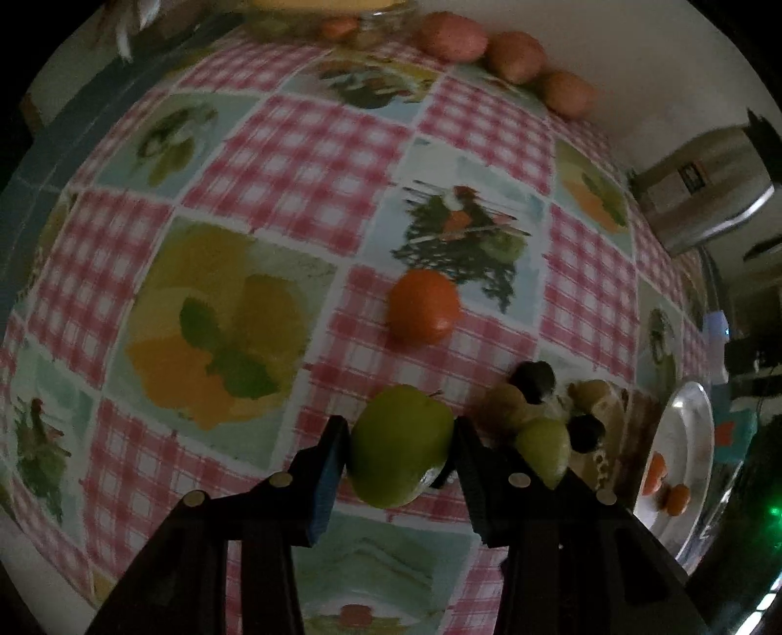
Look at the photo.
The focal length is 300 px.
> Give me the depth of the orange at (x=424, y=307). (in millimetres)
Roughly 136 mm
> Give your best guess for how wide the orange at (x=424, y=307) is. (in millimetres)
Roughly 36 mm
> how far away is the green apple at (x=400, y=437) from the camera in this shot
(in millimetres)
Roughly 104 mm
